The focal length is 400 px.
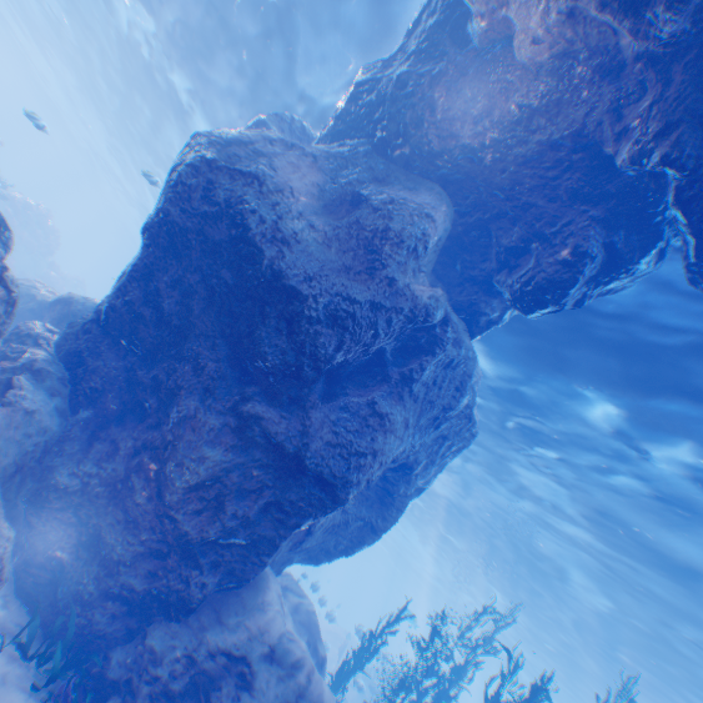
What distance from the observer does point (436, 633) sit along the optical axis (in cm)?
1115

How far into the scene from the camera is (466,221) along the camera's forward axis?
8535mm

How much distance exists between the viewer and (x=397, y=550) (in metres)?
49.7

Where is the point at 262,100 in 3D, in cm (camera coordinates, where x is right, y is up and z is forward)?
(-341, 962, 1528)

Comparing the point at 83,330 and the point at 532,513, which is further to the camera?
the point at 532,513

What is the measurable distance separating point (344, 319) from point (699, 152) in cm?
530

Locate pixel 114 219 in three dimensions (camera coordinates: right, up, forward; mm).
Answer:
(-41119, 22890, 68511)

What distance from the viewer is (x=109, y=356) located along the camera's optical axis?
7520 millimetres

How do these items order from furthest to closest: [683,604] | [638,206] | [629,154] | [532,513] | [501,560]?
[501,560] → [532,513] → [683,604] → [638,206] → [629,154]

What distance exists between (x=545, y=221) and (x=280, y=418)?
5940 mm

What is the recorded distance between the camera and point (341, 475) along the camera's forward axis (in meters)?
7.00

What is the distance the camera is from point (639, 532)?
13.6m

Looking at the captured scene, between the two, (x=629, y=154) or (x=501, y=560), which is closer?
(x=629, y=154)

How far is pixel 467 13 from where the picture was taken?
686 cm

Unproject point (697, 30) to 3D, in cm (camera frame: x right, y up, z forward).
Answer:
(400, 371, 470)

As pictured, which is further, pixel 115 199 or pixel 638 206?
pixel 115 199

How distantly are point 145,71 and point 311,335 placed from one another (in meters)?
24.0

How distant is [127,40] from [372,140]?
21.8m

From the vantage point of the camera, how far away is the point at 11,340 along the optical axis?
25.5ft

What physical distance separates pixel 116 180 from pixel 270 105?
4121 centimetres

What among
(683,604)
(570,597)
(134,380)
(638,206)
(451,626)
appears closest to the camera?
(638,206)

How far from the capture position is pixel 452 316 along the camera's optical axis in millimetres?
8361

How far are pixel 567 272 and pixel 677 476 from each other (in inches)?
320
